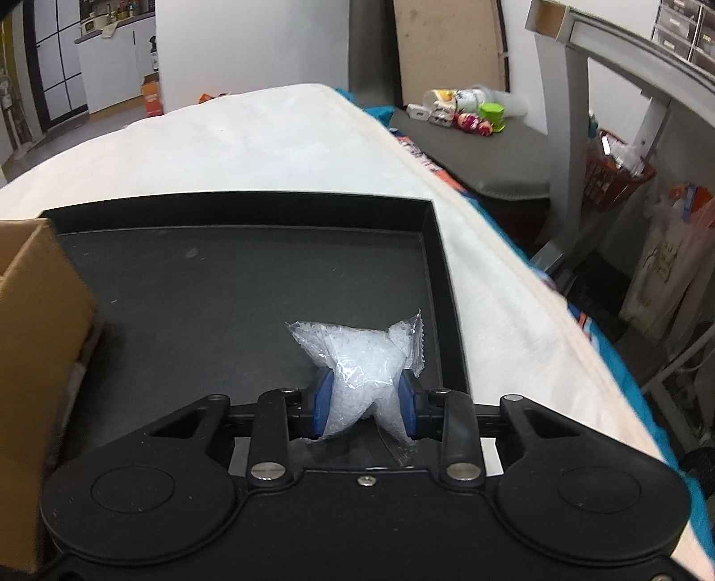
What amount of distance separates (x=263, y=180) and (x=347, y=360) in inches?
9.80

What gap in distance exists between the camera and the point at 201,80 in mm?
1084

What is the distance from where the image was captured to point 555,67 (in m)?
0.221

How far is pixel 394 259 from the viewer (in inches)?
9.64

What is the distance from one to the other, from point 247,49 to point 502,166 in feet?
4.216

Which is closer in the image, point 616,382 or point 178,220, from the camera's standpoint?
point 616,382

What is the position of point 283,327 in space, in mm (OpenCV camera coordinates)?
(-52, 20, 201)

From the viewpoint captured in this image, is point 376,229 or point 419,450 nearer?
point 419,450

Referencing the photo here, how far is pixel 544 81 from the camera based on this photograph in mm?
255

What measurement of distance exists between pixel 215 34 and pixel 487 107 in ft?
3.917

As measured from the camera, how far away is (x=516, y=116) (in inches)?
26.66

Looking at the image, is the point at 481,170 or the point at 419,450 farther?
the point at 481,170

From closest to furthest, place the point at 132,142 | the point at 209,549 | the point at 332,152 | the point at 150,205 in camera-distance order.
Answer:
the point at 209,549 < the point at 150,205 < the point at 332,152 < the point at 132,142

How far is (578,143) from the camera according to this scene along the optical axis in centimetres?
30.2

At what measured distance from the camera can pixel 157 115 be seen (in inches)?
59.41

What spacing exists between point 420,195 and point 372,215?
7.6 centimetres

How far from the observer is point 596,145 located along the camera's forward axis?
0.337m

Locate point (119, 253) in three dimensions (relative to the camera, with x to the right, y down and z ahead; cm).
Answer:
(-21.6, -3.6, 22.9)

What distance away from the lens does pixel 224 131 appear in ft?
1.304

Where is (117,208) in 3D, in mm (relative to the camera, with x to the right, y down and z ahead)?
(-226, -78, 232)

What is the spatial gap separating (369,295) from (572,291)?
49.3 centimetres

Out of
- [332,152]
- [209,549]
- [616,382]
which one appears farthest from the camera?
[332,152]

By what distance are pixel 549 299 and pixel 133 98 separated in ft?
9.262
